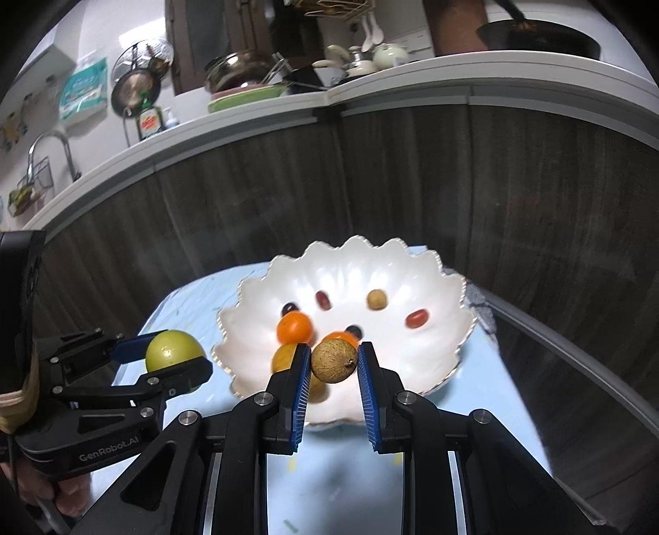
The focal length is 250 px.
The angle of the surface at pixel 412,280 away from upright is 40 deg.
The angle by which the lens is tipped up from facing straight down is 58 deg.
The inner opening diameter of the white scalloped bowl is 27.1cm.
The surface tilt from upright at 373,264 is 40 deg.
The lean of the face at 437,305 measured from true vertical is 36 deg.
